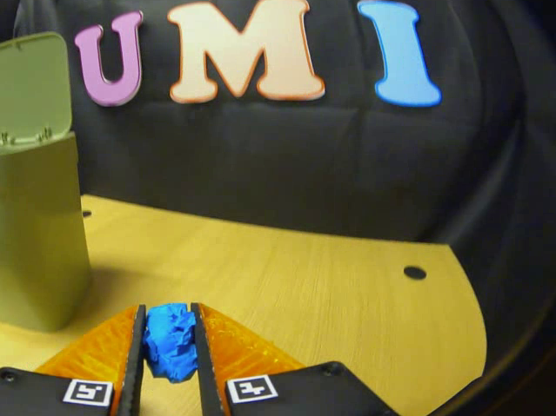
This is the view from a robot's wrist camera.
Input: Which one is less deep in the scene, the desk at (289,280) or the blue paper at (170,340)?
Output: The blue paper.
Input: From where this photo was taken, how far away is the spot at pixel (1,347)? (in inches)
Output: 7.3 in.
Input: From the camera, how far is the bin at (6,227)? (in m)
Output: 0.181 m.
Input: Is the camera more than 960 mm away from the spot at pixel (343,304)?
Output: No.
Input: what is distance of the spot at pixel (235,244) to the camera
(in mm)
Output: 591 mm.
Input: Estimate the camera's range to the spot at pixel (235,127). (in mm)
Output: 617 mm.
